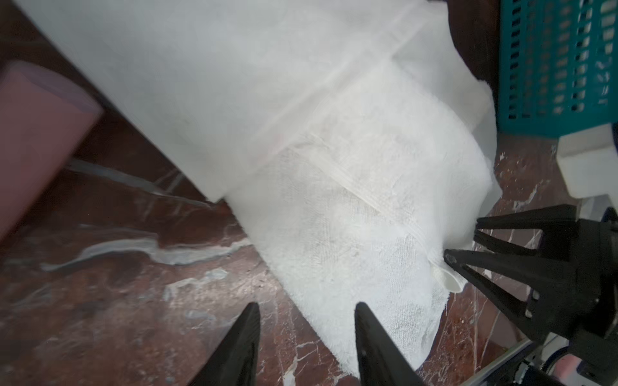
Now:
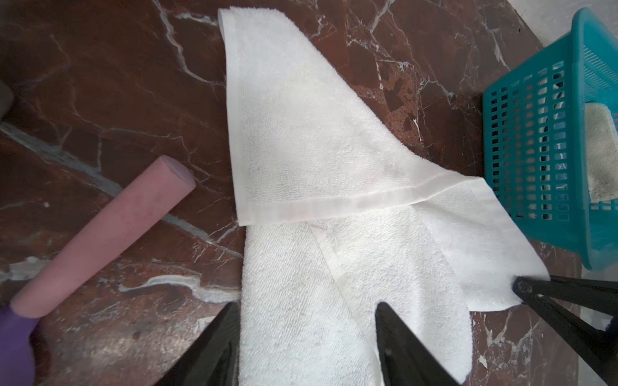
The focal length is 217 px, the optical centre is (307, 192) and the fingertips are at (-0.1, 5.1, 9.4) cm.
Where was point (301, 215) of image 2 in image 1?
[277, 144]
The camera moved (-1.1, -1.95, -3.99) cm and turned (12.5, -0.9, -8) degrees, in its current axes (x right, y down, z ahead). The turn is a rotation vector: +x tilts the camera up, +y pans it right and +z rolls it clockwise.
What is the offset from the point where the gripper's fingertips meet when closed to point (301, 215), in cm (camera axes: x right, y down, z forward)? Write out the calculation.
In image 1: (277, 144)
Lens distortion: small, but non-square pixels can throw off triangulation
Estimated depth ≈ 17.5 cm
Right of the camera = (x - centre x) × depth / focal length = (301 - 307) × 17.5 / 217 = -0.5 cm
Down from the camera = (y - centre y) × depth / focal length = (215 - 192) × 17.5 / 217 = 1.9 cm
Offset = (right, down, depth) - fingertips = (-0.5, 1.9, 17.5) - (-0.1, 5.1, 9.4) = (-0.4, -3.2, 8.1) cm
Would closing now pinch that exact spot? no
